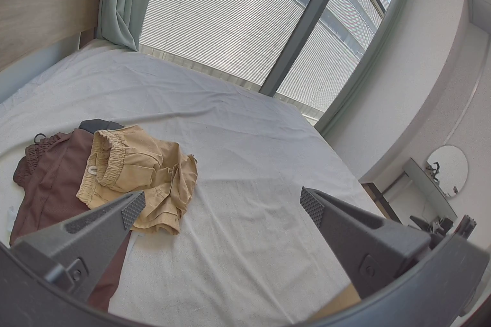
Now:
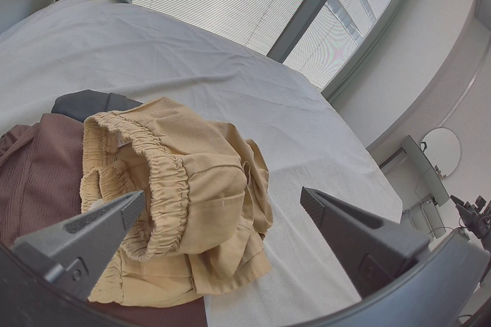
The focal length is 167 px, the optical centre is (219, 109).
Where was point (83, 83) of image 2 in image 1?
[96, 114]
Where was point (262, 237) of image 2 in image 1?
[180, 212]
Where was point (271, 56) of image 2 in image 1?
[263, 88]
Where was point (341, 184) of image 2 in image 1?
[291, 201]
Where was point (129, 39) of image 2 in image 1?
[130, 84]
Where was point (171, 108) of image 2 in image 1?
[135, 130]
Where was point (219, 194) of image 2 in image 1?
[137, 164]
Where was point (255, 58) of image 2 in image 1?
[239, 94]
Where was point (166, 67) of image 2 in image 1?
[152, 106]
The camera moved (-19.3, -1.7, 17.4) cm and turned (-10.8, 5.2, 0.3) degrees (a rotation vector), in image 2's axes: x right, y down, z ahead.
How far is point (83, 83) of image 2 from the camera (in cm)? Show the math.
In image 1: (96, 114)
Lens distortion: too large to triangulate
Depth ≈ 26.9 cm
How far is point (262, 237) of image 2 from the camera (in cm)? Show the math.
In image 1: (180, 212)
Lens distortion: too large to triangulate
Depth ≈ 21.0 cm
